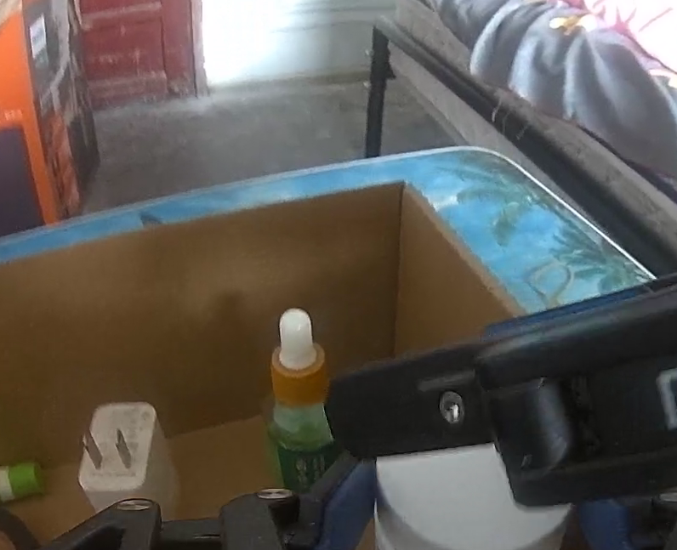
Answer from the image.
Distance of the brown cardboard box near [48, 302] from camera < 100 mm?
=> no
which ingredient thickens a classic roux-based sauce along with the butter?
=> Flour
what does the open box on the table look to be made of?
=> It looks like plain brown cardboard.
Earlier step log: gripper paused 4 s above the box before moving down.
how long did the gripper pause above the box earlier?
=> 4 s
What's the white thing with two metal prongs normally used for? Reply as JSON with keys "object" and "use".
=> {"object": "plug-in power adapter", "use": "plugging into a wall outlet to charge or power a device"}
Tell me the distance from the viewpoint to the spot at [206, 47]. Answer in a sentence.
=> It's about 1851 mm away.
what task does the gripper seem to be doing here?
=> It seems to be picking up or placing small items in an open box on the table.
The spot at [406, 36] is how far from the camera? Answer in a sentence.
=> I'd say 1169 mm.
